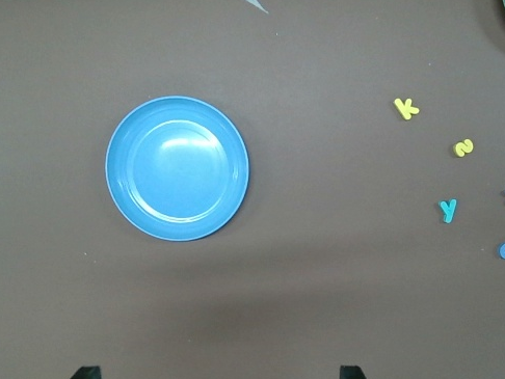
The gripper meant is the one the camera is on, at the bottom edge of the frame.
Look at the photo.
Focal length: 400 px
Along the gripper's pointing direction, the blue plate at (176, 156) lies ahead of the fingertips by 16.4 inches.
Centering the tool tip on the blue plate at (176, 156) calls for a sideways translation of 3.6 inches to the left.
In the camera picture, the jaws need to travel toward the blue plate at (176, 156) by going up.
